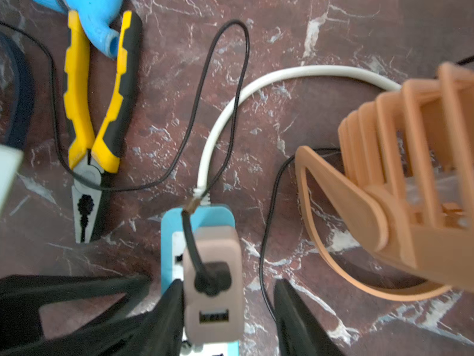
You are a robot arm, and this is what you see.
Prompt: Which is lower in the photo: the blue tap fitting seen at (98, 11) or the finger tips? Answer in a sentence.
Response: In the photo, the finger tips appear lower than the blue tap fitting seen at (98, 11).

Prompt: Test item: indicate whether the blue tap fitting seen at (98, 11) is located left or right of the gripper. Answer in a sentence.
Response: The side of the gripper that the blue tap fitting seen at (98, 11) is on is the left.

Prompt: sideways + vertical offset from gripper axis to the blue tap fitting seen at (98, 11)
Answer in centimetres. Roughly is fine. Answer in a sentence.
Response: Aligning the claw with the blue tap fitting seen at (98, 11) in the end effector's frame takes 11 centimetres to the left and 13 centimetres up.

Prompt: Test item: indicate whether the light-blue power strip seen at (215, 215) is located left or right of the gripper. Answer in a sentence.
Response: The side of the gripper that the light-blue power strip seen at (215, 215) is on is the left.

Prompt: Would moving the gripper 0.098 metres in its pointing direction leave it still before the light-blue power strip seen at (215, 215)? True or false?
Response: False

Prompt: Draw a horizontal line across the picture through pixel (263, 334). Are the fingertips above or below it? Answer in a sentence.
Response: The fingertips appear above pixel (263, 334) in the picture.

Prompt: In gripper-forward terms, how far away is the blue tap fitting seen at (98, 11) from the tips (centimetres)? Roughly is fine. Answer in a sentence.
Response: The forward distance from the fingertips along the approach axis to the blue tap fitting seen at (98, 11) is 13 centimetres.

